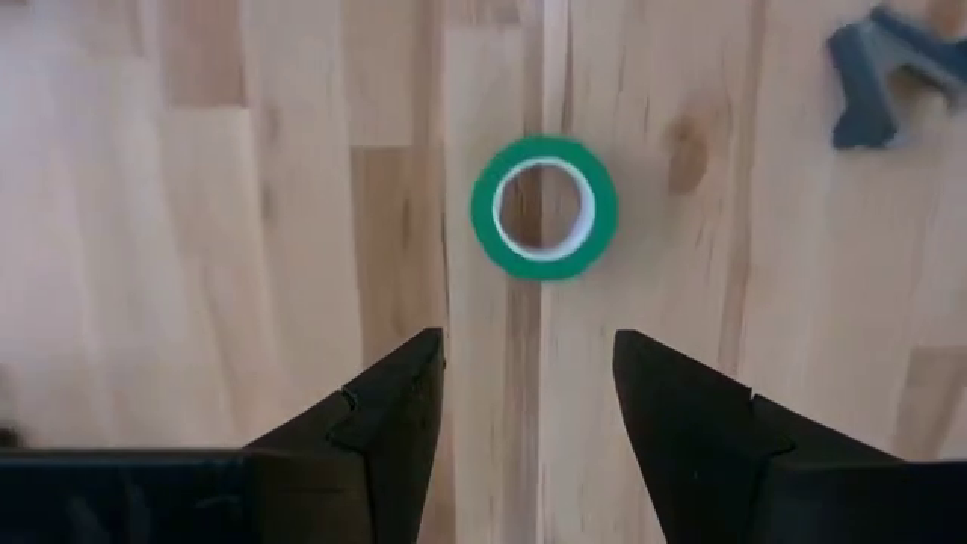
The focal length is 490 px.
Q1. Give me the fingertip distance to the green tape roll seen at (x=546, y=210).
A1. It measures 132 mm.

